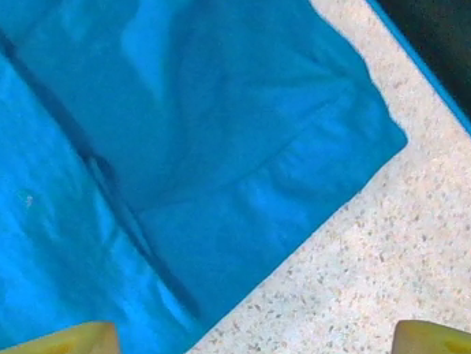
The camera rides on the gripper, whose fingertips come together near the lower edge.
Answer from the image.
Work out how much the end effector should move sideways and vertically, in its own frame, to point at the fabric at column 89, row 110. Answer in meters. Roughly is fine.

Go 0.08 m to the left and 0.03 m down.

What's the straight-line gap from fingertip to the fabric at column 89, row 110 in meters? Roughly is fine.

About 0.20 m straight-line.

